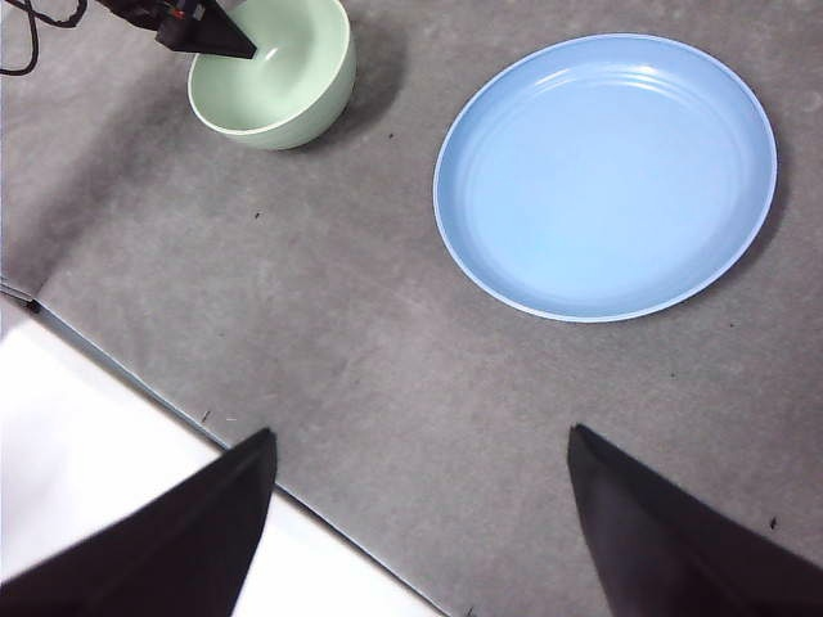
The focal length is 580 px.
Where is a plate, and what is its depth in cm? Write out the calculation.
Location: (605, 175)
Edge pixels: (434, 178), (777, 178)
Size in the image = 777 - 434 = 343 px
Physical size ≈ 19.9 cm
Depth = focal length · physical size / size in the image = 580 · 19.9 / 343 = 33.7 cm
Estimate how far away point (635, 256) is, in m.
0.350
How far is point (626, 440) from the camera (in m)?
0.321
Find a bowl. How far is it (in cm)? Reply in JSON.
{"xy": [273, 71], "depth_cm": 50.7}
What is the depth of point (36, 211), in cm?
53.9
